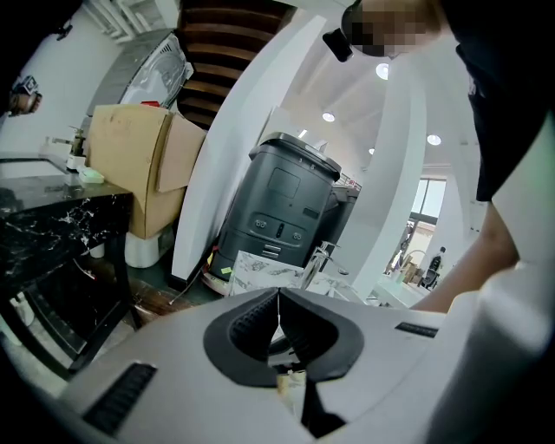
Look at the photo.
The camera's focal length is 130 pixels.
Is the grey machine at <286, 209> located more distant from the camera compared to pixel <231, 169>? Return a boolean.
False
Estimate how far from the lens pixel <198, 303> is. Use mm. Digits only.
605
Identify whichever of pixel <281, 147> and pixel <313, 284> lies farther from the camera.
pixel <281, 147>
